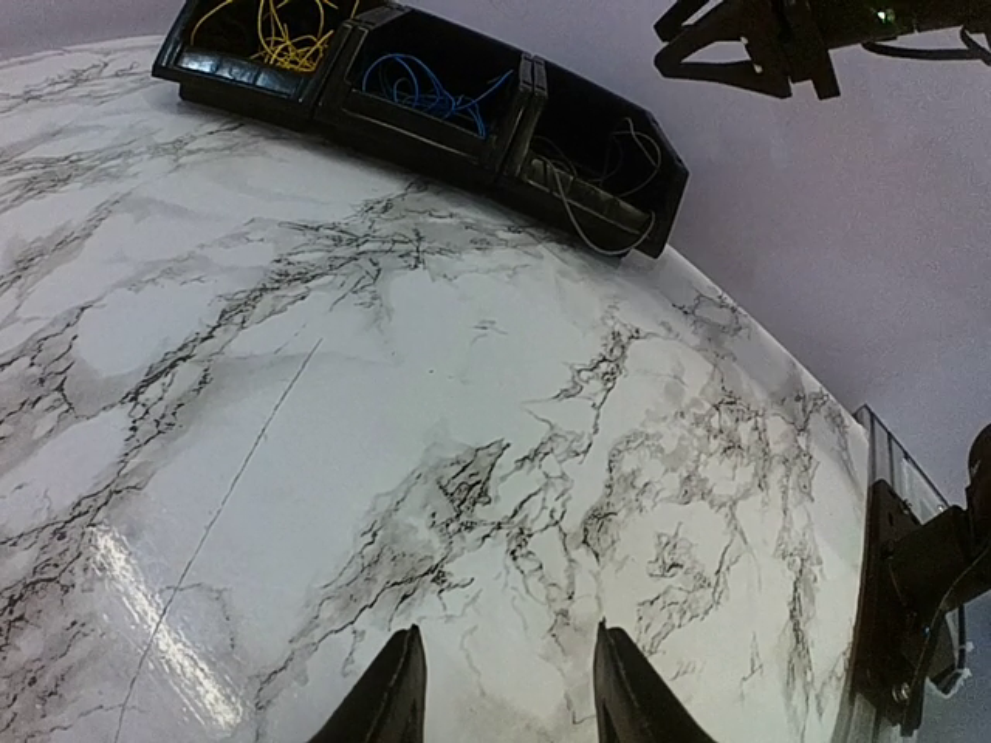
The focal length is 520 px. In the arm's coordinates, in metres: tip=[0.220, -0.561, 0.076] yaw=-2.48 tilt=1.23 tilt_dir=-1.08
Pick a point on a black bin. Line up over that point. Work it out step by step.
Black bin: at (219, 70)
Spot straight below the gripper: (420, 695)
Offset right in the picture ≈ -0.185 m
Offset up in the picture ≈ 0.290 m
Picture right, in the arm's axes = (cos(yaw), sin(yaw)) = (cos(-2.48), sin(-2.48)) = (-0.789, -0.614)
Picture up, in the arm's axes = (-sin(yaw), cos(yaw)) = (0.614, -0.789)
Move = offset right × picture right + offset up × picture up = -0.185 × (-0.789, -0.614) + 0.290 × (0.614, -0.789) = (0.324, -0.115) m
Goal = tip + move = (0.220, -0.561) + (0.324, -0.115) = (0.544, -0.676) m
Distance to move = √(0.324² + (-0.115)²) = 0.344 m
Lined up before the move (within 0.02 m)? 0.344 ≥ 0.02, so no
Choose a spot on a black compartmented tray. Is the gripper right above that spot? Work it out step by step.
Black compartmented tray: at (356, 115)
Spot straight below the gripper: (420, 695)
Offset right in the picture ≈ -0.086 m
Offset up in the picture ≈ 0.281 m
Picture right, in the arm's axes = (cos(yaw), sin(yaw)) = (cos(-2.48), sin(-2.48)) = (-0.789, -0.614)
Picture up, in the arm's axes = (-sin(yaw), cos(yaw)) = (0.614, -0.789)
Move = offset right × picture right + offset up × picture up = -0.086 × (-0.789, -0.614) + 0.281 × (0.614, -0.789) = (0.240, -0.169) m
Goal = tip + move = (0.220, -0.561) + (0.240, -0.169) = (0.460, -0.730) m
Distance to move = √(0.240² + (-0.169)²) = 0.294 m
Lined up (within 0.02 m)? 0.294 ≥ 0.02, so no
